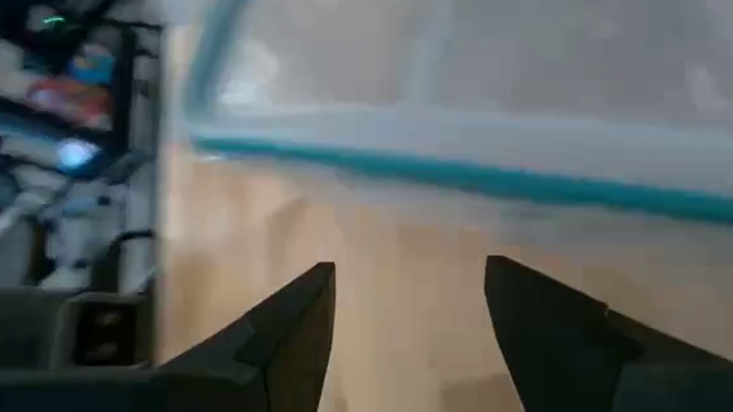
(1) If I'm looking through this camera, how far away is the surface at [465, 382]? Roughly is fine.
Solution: Estimated at 14 centimetres.
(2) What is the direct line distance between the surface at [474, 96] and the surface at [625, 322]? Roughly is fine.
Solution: roughly 12 centimetres
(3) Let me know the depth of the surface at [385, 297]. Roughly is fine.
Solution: Looks like 17 centimetres.
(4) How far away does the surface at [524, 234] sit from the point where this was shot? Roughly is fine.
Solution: Depth: 14 centimetres.
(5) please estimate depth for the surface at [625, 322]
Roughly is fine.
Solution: Around 7 centimetres.
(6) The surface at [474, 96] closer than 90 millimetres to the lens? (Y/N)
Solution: N.
